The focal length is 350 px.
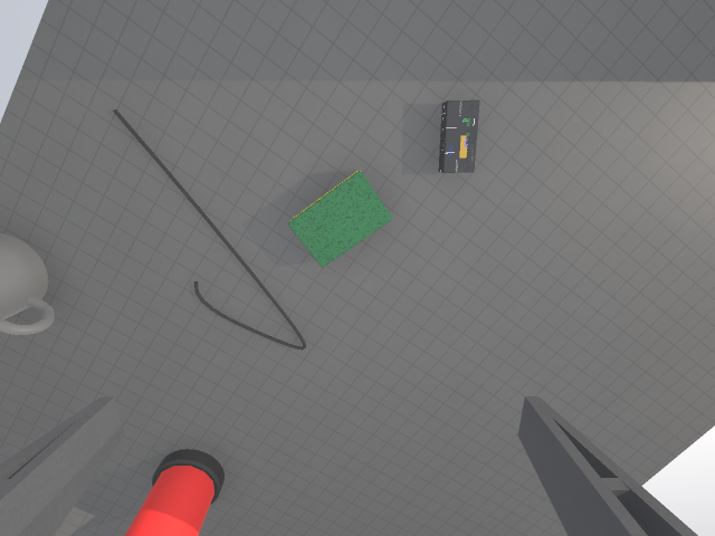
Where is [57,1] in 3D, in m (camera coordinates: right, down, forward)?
(-0.271, -0.240, 0.320)

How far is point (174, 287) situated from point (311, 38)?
29.9 centimetres

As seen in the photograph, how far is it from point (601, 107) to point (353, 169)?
10.19 inches

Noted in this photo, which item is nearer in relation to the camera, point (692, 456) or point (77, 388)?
point (77, 388)

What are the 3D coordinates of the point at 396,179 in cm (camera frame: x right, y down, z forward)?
(4.1, -9.4, 37.6)

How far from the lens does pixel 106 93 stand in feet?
1.128

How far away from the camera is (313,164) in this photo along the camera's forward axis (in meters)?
0.369

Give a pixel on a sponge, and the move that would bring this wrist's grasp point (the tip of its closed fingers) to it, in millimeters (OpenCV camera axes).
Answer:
[340,219], offset (-8, -90, 265)

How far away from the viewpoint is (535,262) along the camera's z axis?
0.410 m

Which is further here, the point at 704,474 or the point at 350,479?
the point at 704,474

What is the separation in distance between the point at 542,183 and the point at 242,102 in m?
0.322

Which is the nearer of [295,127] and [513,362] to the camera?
[295,127]

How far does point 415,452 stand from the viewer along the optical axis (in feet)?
1.609

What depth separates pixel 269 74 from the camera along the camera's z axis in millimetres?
343

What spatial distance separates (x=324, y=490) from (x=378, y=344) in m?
0.246

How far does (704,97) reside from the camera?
0.360m

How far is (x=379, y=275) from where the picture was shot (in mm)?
409

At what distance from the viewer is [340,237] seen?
0.366 m

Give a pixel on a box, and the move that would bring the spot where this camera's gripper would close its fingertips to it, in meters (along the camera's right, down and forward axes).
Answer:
(458,136), offset (0.108, -0.168, 0.248)
